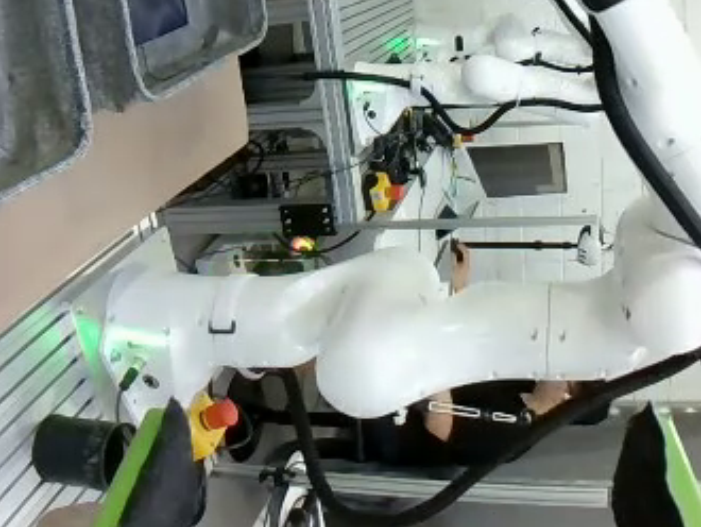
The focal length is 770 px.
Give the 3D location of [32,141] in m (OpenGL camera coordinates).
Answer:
(-0.247, 0.094, -0.561)

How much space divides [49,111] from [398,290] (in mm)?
394

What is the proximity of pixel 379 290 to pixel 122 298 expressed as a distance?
0.300 m

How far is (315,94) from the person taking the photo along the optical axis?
1.693m

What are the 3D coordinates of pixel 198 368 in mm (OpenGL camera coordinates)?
(-177, -123, -884)

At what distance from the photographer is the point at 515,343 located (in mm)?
708

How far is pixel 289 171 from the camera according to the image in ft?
6.000

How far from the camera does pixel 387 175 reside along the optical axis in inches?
74.98

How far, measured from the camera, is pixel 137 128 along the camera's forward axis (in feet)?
2.616

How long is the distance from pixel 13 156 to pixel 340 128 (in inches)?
47.25

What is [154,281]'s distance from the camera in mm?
876

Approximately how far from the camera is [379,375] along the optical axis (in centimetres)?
73.8

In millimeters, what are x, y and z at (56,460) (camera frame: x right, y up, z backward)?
(-297, -200, -725)

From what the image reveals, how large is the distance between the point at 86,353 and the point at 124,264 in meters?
0.119

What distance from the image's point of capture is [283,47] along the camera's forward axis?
1712 mm

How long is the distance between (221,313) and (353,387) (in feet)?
0.609

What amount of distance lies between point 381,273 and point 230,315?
175mm

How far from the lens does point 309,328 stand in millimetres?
833
